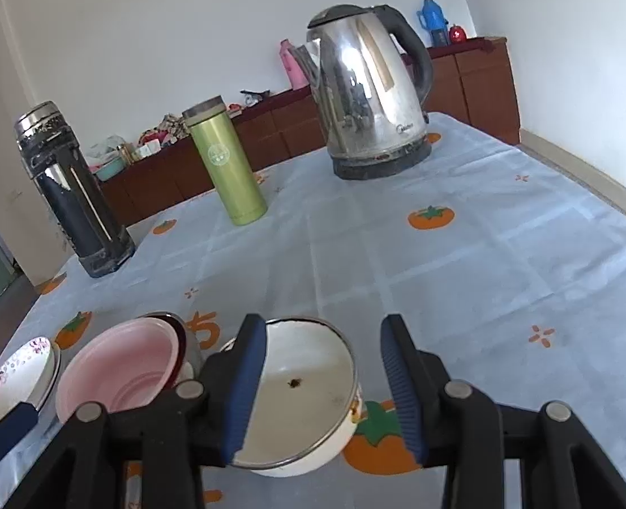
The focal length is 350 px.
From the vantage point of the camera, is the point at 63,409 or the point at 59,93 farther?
the point at 59,93

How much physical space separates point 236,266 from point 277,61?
2221mm

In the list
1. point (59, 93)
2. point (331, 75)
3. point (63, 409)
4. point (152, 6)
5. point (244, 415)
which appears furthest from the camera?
point (59, 93)

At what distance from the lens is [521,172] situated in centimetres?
35.4

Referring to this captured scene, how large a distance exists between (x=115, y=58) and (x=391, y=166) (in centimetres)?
265.8

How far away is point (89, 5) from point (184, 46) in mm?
989

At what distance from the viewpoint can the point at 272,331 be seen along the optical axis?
232mm

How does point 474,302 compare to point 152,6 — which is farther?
point 152,6

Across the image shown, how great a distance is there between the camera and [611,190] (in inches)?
49.21

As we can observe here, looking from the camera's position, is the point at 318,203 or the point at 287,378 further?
the point at 318,203

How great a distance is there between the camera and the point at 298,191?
1.732 feet

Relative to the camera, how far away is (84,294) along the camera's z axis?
519 millimetres

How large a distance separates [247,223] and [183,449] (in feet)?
1.481

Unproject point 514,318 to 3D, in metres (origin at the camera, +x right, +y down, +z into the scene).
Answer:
(0.140, 0.047, 0.211)

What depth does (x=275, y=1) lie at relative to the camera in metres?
1.918

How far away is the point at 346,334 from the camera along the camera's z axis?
262mm

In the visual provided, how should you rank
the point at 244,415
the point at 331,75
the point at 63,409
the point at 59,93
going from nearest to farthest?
1. the point at 244,415
2. the point at 63,409
3. the point at 331,75
4. the point at 59,93

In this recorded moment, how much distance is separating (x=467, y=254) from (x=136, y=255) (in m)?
0.532

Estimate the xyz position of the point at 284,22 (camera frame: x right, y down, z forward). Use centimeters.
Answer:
(-20.6, -158.9, 200.6)

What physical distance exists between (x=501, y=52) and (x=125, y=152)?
9.046 ft

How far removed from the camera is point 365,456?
0.578ft

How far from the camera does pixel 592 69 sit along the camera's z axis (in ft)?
3.446

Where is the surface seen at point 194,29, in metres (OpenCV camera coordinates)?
(-0.855, -1.586, 1.993)
